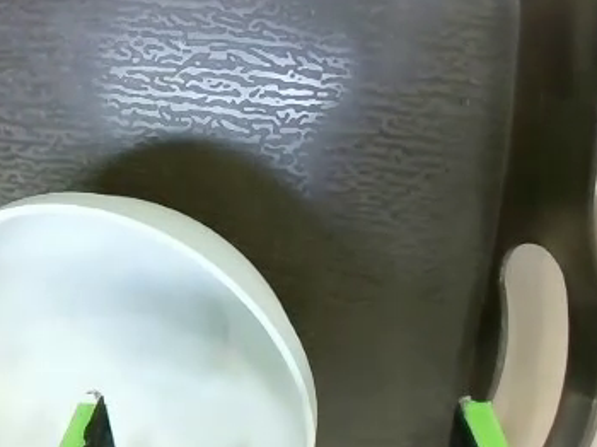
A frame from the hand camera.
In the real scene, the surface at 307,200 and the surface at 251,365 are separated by 5.5cm, point to point.
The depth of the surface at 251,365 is 18.8cm.
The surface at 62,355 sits 19.1cm from the camera.
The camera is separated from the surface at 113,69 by 16.7cm.
